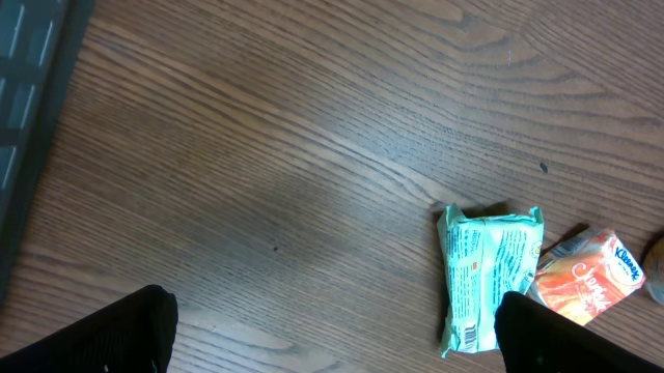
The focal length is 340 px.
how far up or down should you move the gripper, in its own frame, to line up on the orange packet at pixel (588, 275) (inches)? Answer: It's 3.8 inches down in the gripper's frame.
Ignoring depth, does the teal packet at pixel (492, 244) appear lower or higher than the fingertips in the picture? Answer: The teal packet at pixel (492, 244) is higher in the picture.
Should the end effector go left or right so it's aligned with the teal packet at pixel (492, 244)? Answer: Right, that's it.
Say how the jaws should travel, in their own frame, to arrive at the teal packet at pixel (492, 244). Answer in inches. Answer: Shift 4.5 inches right, 2.7 inches down and 5.0 inches forward.
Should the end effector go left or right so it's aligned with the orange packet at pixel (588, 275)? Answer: Right, that's it.
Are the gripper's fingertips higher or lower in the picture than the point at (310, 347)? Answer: In the picture, the gripper's fingertips appear higher than the point at (310, 347).
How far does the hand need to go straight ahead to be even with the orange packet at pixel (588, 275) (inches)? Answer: The orange packet at pixel (588, 275): 4.9 inches.
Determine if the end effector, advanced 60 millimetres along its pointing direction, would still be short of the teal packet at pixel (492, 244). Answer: yes
